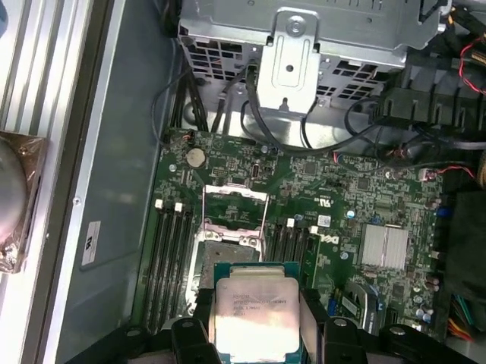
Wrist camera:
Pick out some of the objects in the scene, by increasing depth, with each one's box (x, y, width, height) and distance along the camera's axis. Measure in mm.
1. round silver object: [390, 327, 16, 9]; 105 mm
2. black cable: [413, 124, 73, 26]; 238 mm
3. silver heat sink: [179, 0, 271, 116]; 247 mm
4. black cable: [150, 67, 41, 79]; 311 mm
5. black cable: [211, 67, 35, 66]; 311 mm
6. black cable: [344, 97, 36, 48]; 312 mm
7. green motherboard: [132, 129, 315, 210]; 316 mm
8. black RAM slot: [169, 212, 24, 106]; 318 mm
9. black RAM slot: [144, 209, 29, 118]; 319 mm
10. round silver object: [186, 148, 20, 20]; 319 mm
11. black cable: [301, 99, 16, 50]; 327 mm

